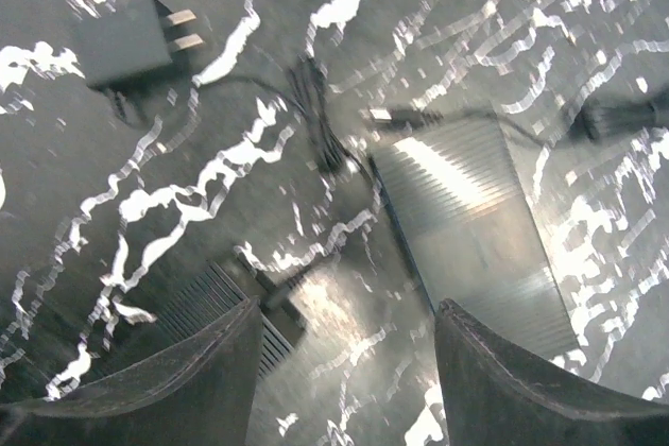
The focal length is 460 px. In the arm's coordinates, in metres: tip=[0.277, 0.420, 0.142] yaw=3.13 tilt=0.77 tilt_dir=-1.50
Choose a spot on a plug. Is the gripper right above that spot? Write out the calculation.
Plug: at (129, 41)
Going straight down, the gripper lands at: (352, 258)
Error right in the picture ≈ -0.113 m
Error up in the picture ≈ 0.116 m
Picture right, in the arm's axes = (cos(yaw), sin(yaw)) = (cos(3.13), sin(3.13)) = (-1.000, 0.012)
Picture up, in the arm's axes = (-sin(yaw), cos(yaw)) = (-0.012, -1.000)
Move = error right · picture right + error up · picture up = -0.113 · (-1.000, 0.012) + 0.116 · (-0.012, -1.000) = (0.112, -0.117) m
New position = tip + move = (0.277, 0.420) + (0.112, -0.117) = (0.389, 0.303) m
Length of the move = √(0.112² + (-0.117)²) = 0.162 m
Lined up (within 0.02 m)? 0.162 ≥ 0.02, so no
